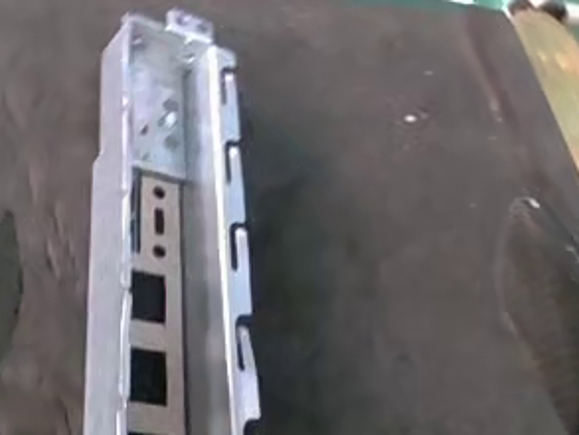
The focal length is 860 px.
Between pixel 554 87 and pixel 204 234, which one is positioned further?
pixel 554 87

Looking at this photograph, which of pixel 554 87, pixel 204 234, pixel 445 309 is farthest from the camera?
pixel 554 87

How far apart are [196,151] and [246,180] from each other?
0.037 meters

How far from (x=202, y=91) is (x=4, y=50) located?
0.056 metres

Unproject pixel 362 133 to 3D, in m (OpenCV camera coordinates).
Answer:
(0.024, -0.029, 0.300)

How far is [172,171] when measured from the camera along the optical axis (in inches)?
8.83

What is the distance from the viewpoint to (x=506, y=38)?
1.213 feet

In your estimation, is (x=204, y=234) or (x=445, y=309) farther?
(x=445, y=309)

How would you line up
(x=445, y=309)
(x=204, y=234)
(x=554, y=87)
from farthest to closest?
(x=554, y=87) > (x=445, y=309) > (x=204, y=234)

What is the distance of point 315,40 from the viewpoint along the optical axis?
1.010 feet

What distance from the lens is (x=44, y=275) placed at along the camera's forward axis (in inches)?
8.25

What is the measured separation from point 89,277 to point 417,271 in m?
0.115

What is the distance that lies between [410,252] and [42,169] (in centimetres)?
12.6

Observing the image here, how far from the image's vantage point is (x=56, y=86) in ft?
0.771

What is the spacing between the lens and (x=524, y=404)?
0.286 metres

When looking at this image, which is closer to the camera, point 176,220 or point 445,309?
point 176,220

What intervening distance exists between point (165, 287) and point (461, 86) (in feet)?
0.591

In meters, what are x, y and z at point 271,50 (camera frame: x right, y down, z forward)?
(-0.007, -0.057, 0.293)

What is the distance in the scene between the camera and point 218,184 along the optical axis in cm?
22.0

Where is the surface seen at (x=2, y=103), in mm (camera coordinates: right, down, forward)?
(-77, -30, 222)

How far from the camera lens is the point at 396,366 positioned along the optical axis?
0.263 m

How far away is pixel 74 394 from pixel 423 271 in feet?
0.424

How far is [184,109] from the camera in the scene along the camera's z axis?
0.234 metres
